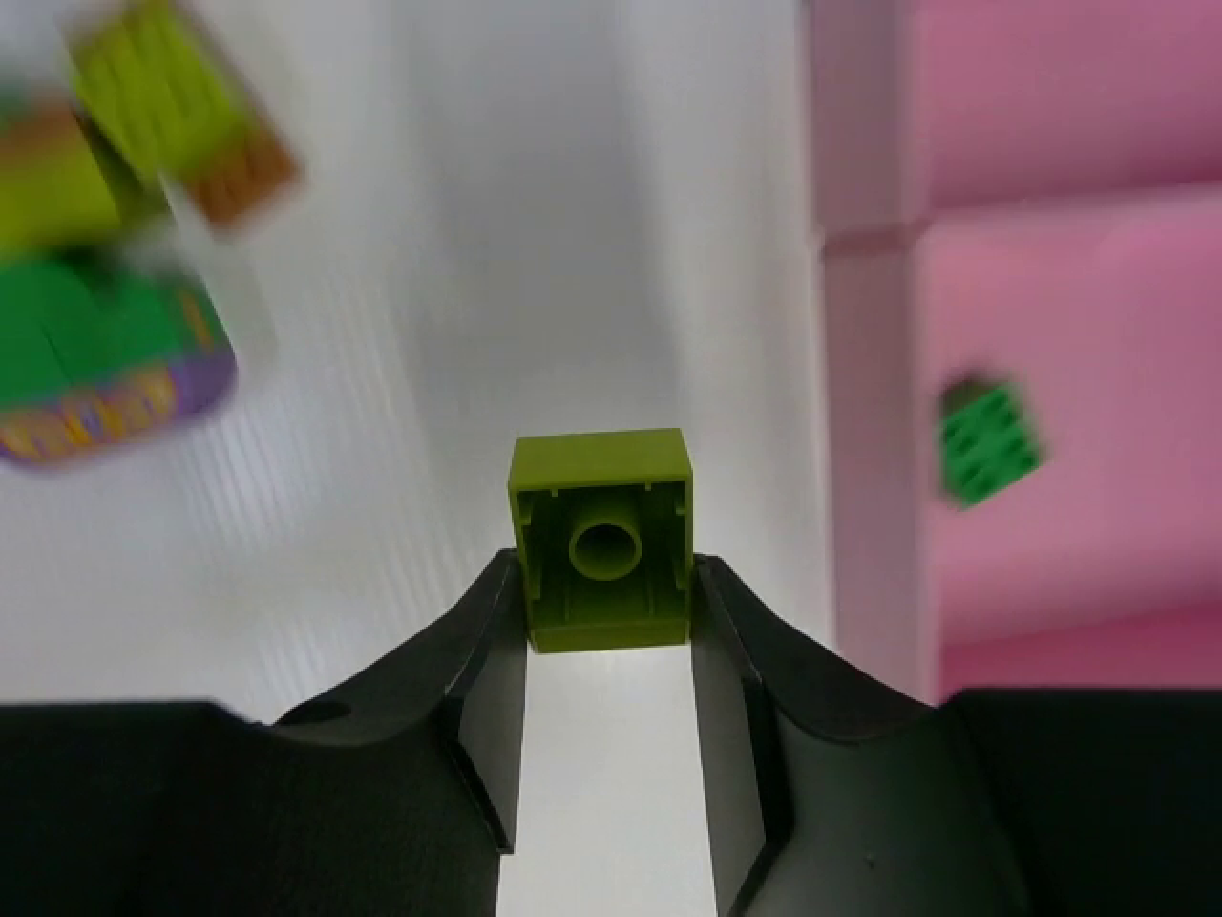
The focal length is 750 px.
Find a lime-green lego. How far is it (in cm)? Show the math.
Position in the image: (600, 501)
Edges: (598, 435), (610, 648)
Size in the image = √((610 − 598)² + (648 − 435)²) = 213 px
Actual size ≈ 4.3 cm
Depth = focal length × actual size / size in the image = 750 × 4.3 / 213 = 15.1 cm
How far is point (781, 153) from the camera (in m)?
0.231
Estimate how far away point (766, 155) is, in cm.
23.1
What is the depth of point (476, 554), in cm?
25.3
